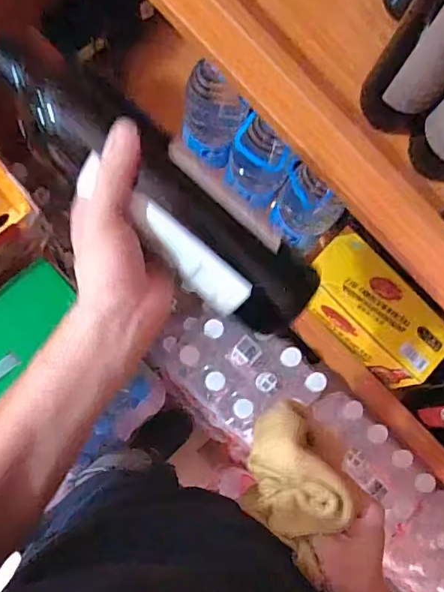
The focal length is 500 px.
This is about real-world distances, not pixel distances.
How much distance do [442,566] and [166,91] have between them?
0.970m

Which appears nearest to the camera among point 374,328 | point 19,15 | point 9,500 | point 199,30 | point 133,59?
point 9,500

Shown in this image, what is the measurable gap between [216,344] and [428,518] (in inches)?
19.94

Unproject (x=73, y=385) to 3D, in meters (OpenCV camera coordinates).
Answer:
(-0.104, 0.065, 0.339)

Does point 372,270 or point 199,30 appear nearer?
point 199,30

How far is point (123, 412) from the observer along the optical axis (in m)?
0.854

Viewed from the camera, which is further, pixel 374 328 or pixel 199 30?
pixel 374 328

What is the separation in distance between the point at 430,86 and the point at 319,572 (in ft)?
1.463

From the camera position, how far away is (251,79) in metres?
0.565

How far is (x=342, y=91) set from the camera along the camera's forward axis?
1.994ft

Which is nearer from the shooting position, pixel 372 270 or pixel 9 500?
pixel 9 500

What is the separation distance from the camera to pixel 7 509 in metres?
0.314

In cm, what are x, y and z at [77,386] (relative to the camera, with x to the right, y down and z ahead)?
(-10.1, 6.7, 34.1)

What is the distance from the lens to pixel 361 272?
0.811 metres

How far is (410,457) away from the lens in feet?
2.724

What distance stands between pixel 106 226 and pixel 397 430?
0.692 meters

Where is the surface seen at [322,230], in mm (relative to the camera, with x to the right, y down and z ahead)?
(144, -82, 756)

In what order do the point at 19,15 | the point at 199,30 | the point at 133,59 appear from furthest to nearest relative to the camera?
the point at 133,59 > the point at 19,15 > the point at 199,30

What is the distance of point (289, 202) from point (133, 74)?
408 millimetres

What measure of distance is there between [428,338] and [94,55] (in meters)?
0.713

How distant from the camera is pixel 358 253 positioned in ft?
2.630

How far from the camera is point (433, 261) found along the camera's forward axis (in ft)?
1.731

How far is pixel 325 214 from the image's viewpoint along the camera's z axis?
0.747 m
